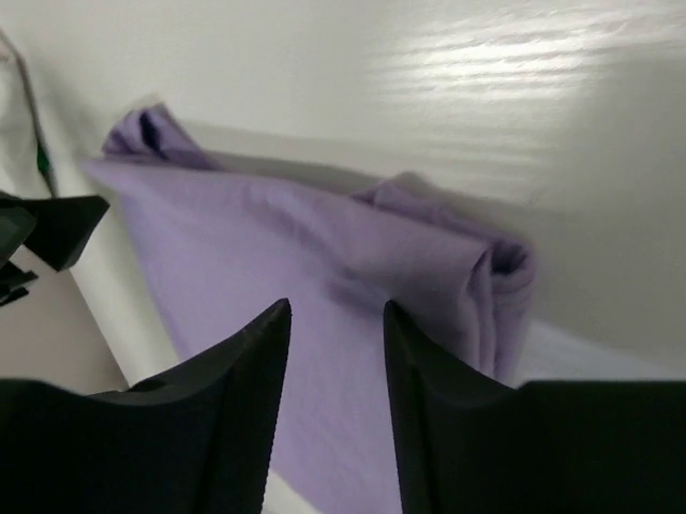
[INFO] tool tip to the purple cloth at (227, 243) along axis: 5.5 centimetres
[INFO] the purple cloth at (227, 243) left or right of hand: left
